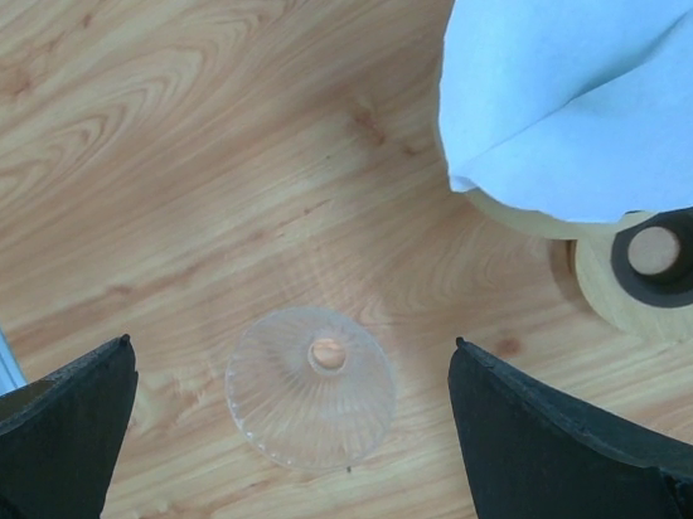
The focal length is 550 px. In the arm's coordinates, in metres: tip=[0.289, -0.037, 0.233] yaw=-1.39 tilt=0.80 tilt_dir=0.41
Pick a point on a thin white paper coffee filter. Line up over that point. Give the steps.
Thin white paper coffee filter: pixel (630, 85)
Going straight down, the gripper lands at: (370, 275)
Offset right in the image ≈ 0.107 m
Offset up in the image ≈ 0.087 m
Image right, in the arm's axes = (cos(yaw), sin(yaw)) = (cos(-1.39), sin(-1.39)) = (0.180, -0.984)
Image up, in the arm's axes = (-sin(yaw), cos(yaw)) = (0.984, 0.180)
Move = offset right × image right + offset up × image up = 0.107 × (0.180, -0.984) + 0.087 × (0.984, 0.180) = (0.105, -0.090) m
Target = tip + move = (0.289, -0.037) + (0.105, -0.090) = (0.394, -0.127) m
Distance to move = √(0.105² + (-0.090)²) = 0.138 m
Lined up already (within 0.02 m)? 0.138 ≥ 0.02, so no
